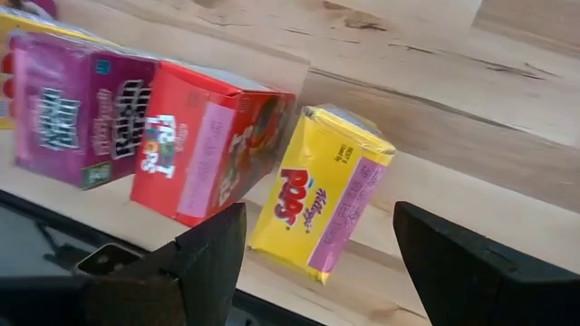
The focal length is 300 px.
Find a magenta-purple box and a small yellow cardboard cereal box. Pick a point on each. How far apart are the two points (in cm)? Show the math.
Magenta-purple box: pixel (83, 80), depth ≈ 13.6 cm
Small yellow cardboard cereal box: pixel (339, 154), depth ≈ 12.1 cm
Difference in the image plane ≈ 12.2 cm
Depth difference = 13.6 − 12.1 = 1.5 cm
Distance = √(difference in the image plane² + depth difference²) = √(12.2² + 1.5²) = 12.3 cm
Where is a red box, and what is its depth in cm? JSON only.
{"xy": [216, 117], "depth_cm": 12.6}
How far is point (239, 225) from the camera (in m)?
0.096
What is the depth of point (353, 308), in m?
0.278
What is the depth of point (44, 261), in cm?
28.6
